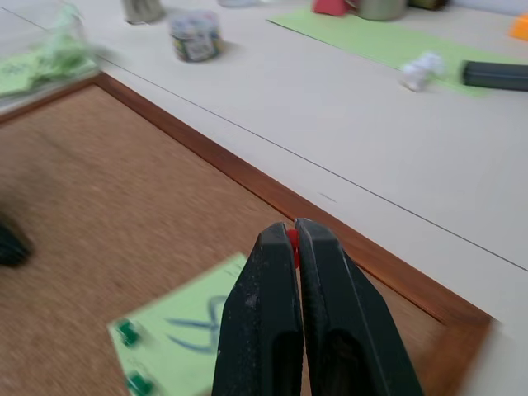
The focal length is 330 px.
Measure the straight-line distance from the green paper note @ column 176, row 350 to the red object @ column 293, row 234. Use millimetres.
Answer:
99 millimetres
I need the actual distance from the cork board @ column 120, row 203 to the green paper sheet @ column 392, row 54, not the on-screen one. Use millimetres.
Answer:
331 millimetres
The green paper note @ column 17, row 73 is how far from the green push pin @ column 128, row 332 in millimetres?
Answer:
347 millimetres
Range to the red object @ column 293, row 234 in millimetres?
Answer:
89 millimetres
